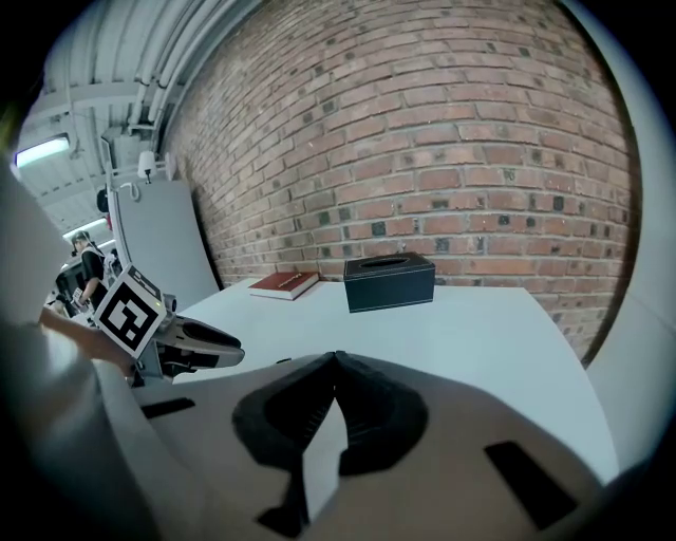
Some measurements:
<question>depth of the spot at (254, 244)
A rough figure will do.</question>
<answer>Around 726 millimeters.</answer>
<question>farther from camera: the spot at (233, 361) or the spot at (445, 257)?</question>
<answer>The spot at (445, 257).</answer>
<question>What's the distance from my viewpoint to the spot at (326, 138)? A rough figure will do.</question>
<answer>Around 402 millimeters.</answer>
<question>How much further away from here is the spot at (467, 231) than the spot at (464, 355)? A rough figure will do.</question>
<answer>Around 148 millimeters.</answer>
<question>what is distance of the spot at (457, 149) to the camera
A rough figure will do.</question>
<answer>Around 276 millimeters.</answer>
